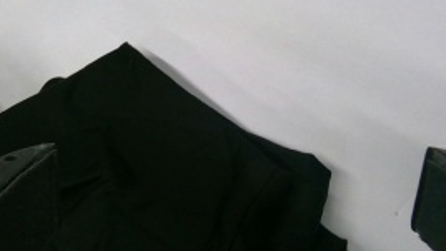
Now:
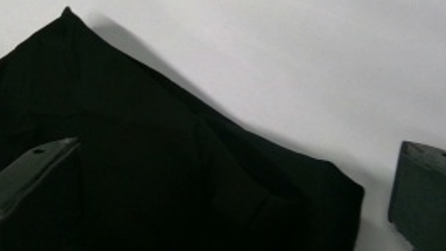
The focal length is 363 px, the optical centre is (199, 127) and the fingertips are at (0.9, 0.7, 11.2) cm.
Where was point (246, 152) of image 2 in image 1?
[260, 146]
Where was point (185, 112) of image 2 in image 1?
[215, 122]
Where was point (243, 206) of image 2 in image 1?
[256, 182]
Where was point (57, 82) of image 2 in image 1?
[119, 94]
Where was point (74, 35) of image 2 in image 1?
[133, 63]
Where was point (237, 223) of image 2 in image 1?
[251, 192]
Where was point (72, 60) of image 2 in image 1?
[131, 80]
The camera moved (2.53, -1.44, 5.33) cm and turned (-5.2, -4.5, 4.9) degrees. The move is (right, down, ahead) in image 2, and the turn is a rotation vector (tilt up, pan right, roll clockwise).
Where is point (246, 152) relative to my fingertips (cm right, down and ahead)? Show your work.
In image 1: (260, 146)
Lens distortion: small
Without the rotation = (260, 146) rotated by (5.2, 4.5, -4.9) degrees = (290, 106)
Disparity in y = 106 − 152 = -46 px
Pixels from centre = 106 − 127 = -21 px
Depth = (focal length × move down − pixels from centre × move ahead) / disparity = (363 × (-1.44) − (-21) × 5.33) / (-46) = (-522.72 − (-111.93)) / (-46) = -410.79 / (-46) = 8.9 cm
Right of the camera = (x − centre x) × depth / focal length = (246 − 199) × 8.9 / 363 = 1.2 cm
Down from the camera = (y − centre y) × depth / focal length = (152 − 127) × 8.9 / 363 = 0.6 cm
From the fingertips = (right, down, depth) − fingertips = (1.2, 0.6, 8.9) − (0.9, 0.7, 11.2) = (0.3, -0.1, -2.3) cm
If I closed now, would that point be between the fingertips? yes
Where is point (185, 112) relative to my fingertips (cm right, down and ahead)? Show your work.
In image 1: (215, 122)
Lens distortion: small
Without the rotation = (215, 122) rotated by (5.2, 4.5, -4.9) degrees = (242, 86)
Disparity in x = 242 − 185 = 57 px
Pixels from centre = 242 − 199 = 43 px
Depth = (focal length × move right − pixels from centre × move ahead) / disparity = (363 × 2.53 − 43 × 5.33) / 57 = (918.39 − 229.19) / 57 = 689.2 / 57 = 12.1 cm
Right of the camera = (x − centre x) × depth / focal length = (185 − 199) × 12.1 / 363 = -0.5 cm
Down from the camera = (y − centre y) × depth / focal length = (112 − 127) × 12.1 / 363 = -0.5 cm
From the fingertips = (right, down, depth) − fingertips = (-0.5, -0.5, 12.1) − (0.9, 0.7, 11.2) = (-1.4, -1.2, 0.9) cm
If I closed now, would that point be between the fingertips? maybe
